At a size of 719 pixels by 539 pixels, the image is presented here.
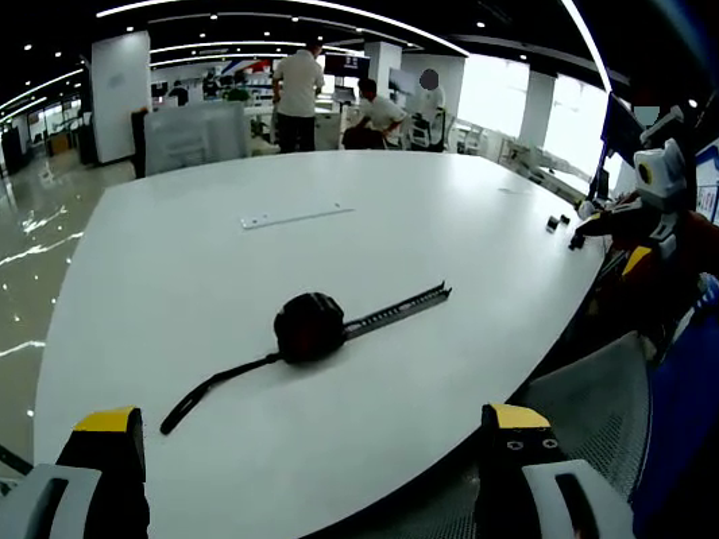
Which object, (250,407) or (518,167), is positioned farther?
(518,167)

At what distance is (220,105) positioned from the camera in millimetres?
1011

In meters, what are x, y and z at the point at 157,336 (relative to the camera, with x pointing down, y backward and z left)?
(0.097, -0.329, 0.287)

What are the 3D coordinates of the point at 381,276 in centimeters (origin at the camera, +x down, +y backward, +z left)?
(1.3, -52.0, -3.9)

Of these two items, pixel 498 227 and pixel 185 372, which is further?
pixel 498 227

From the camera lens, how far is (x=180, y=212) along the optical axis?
0.626 m

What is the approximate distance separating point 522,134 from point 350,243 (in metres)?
5.575

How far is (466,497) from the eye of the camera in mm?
226

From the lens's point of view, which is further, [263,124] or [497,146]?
[497,146]

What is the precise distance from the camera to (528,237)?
0.786 m

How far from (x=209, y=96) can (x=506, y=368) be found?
261.37 inches

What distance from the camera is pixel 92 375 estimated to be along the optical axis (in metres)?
0.244

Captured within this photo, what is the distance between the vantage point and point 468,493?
0.230 meters

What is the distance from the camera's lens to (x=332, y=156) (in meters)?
1.151

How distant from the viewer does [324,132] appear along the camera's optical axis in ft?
12.971

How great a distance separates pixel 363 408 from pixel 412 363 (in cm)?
9.8

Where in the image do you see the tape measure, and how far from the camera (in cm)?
[309, 326], 32.5 cm

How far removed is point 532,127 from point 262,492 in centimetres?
594.0
